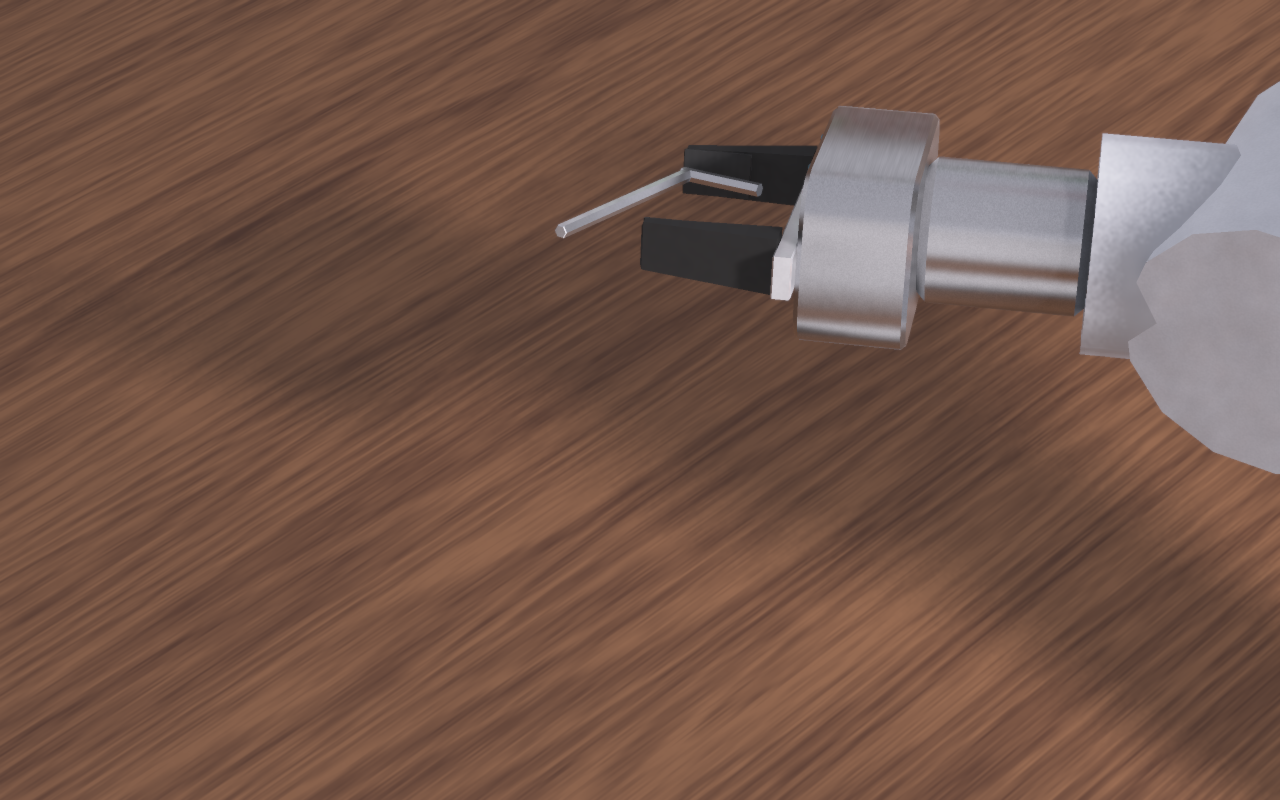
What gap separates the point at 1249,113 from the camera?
2.815ft

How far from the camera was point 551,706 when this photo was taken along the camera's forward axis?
3.286ft

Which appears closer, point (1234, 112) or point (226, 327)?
point (226, 327)

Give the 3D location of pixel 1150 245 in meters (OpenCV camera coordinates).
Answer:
(0.153, -0.046, 0.811)

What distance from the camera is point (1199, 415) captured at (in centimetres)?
83.2

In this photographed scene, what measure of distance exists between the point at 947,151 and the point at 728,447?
226 mm

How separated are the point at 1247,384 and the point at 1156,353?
0.096 feet

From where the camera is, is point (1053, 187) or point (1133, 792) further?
point (1133, 792)

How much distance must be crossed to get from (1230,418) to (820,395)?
1.048 feet

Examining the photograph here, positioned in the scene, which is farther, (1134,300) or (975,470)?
(975,470)

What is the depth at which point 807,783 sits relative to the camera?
0.97m

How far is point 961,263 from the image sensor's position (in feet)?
2.73

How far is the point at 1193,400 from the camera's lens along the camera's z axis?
830 mm

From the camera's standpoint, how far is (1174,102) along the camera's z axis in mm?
1280

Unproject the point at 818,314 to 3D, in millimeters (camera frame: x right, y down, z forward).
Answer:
(54, -26, 817)

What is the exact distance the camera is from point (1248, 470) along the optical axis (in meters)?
1.09

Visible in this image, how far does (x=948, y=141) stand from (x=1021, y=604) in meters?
0.30
